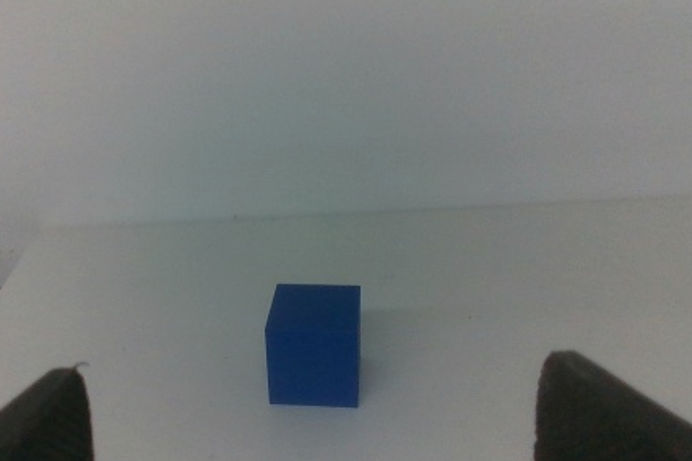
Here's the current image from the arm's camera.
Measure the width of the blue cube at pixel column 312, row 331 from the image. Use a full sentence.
A gripper closing on the blue cube at pixel column 312, row 331 needs an opening of about 50 millimeters.
